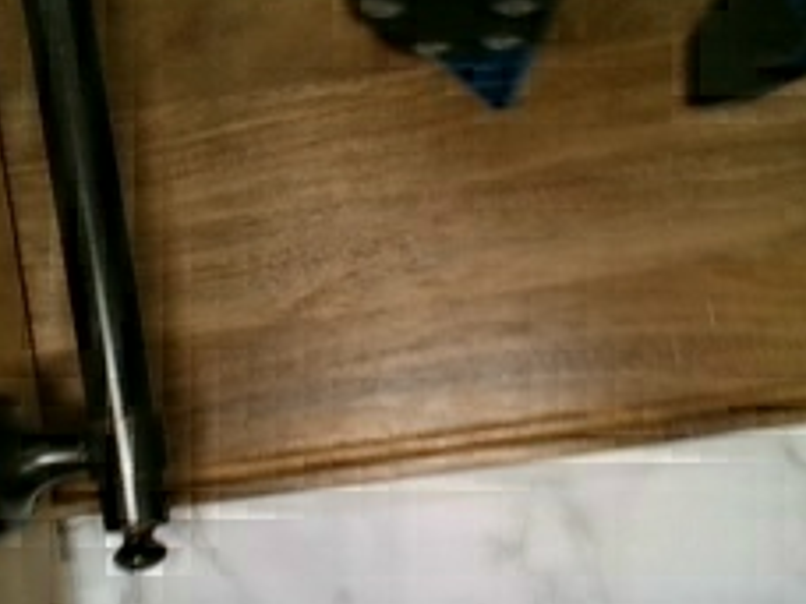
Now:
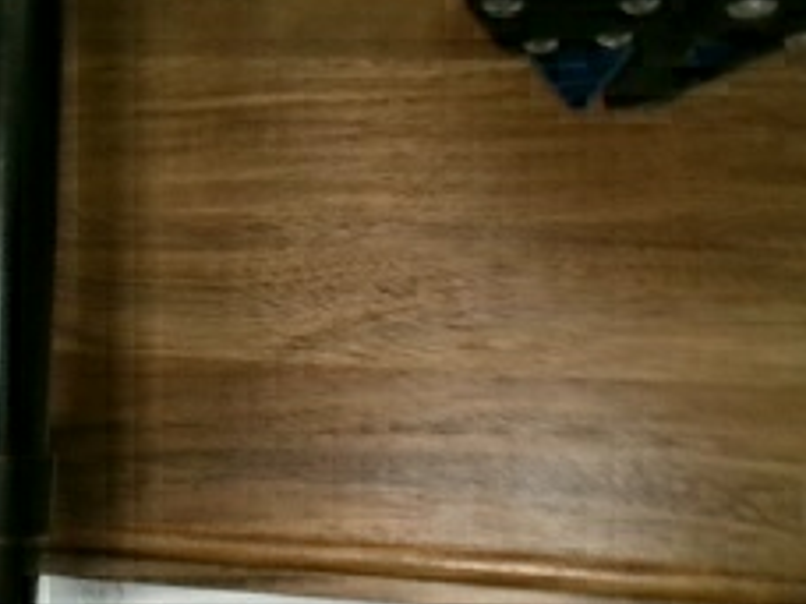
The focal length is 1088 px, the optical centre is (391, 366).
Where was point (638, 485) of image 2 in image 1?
[561, 359]
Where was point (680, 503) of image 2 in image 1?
[592, 365]
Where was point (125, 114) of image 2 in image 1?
[133, 156]
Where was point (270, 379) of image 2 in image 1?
[285, 335]
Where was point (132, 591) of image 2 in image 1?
[212, 510]
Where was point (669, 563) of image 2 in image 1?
[592, 408]
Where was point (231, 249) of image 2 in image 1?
[235, 243]
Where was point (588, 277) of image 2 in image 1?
[501, 217]
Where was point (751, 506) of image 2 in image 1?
[641, 358]
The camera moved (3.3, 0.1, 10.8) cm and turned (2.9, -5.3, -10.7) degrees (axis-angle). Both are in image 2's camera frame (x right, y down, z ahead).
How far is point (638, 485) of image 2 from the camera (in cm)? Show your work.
Match in image 1: (561, 359)
Lens distortion: small
Without the rotation = (561, 359) rotated by (-2.9, 5.3, 10.7) degrees = (659, 456)
Parallax in y = 456 − 485 = -29 px
Pixels from centre = 456 − 366 = 90 px
Depth = (focal length × move down − pixels from centre × move ahead) ÷ parallax = (1088 × 0.1 − 90 × 10.8) ÷ (-29) = (108.8 − 972) ÷ (-29) = -863.2 ÷ (-29) = 29.8 cm
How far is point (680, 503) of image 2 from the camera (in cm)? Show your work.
Match in image 1: (592, 365)
Lens distortion: small
Without the rotation = (592, 365) rotated by (-2.9, 5.3, 10.7) degrees = (690, 468)
Parallax in y = 468 − 503 = -35 px
Pixels from centre = 468 − 366 = 102 px
Depth = (focal length × move down − pixels from centre × move ahead) ÷ parallax = (1088 × 0.1 − 102 × 10.8) ÷ (-35) = (108.8 − 1101.6) ÷ (-35) = -992.8 ÷ (-35) = 28.4 cm
